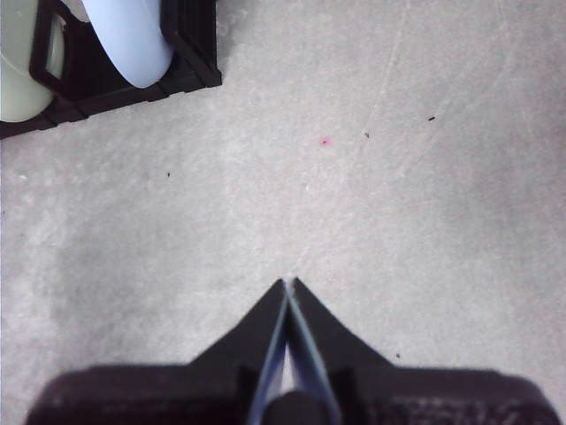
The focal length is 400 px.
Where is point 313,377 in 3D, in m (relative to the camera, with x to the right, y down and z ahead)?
(0.005, 0.036, 0.087)

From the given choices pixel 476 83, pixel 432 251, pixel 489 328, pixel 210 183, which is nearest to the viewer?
pixel 489 328

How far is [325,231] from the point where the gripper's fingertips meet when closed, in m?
0.199

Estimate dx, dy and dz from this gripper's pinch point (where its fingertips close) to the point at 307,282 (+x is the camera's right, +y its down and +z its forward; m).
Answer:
(0.014, 0.032, 0.190)

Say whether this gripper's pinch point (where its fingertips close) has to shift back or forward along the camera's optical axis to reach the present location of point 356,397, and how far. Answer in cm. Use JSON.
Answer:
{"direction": "back", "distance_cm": 7.8}

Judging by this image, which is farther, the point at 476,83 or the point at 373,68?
the point at 373,68

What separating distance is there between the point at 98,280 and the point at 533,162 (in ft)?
1.276

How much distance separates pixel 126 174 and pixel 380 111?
259 mm

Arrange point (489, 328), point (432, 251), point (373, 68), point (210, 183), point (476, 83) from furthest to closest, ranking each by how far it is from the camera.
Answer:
point (210, 183)
point (373, 68)
point (476, 83)
point (432, 251)
point (489, 328)

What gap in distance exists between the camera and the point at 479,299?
28.2cm

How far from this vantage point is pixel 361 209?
1.065 ft

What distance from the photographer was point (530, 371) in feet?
0.859

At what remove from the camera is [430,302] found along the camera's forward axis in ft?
0.955

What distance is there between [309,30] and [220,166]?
0.156 metres

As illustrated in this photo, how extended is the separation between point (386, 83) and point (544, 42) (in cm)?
12.3

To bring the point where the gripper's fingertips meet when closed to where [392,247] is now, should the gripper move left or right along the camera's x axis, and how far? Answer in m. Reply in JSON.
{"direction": "right", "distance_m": 0.079}

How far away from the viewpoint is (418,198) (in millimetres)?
312

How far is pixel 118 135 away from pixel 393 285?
0.321m

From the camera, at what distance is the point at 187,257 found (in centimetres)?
36.4

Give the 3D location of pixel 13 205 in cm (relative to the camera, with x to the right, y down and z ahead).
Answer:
(-31.0, -0.6, 44.8)

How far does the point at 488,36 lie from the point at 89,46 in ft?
1.343

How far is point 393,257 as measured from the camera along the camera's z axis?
30.8 cm

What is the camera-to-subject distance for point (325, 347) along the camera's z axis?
8.7cm

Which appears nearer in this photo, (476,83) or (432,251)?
(432,251)

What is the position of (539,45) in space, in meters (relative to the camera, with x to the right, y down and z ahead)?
(0.195, -0.130, 0.312)

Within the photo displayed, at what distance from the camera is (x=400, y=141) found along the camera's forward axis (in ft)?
1.077

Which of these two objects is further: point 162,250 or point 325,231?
point 162,250
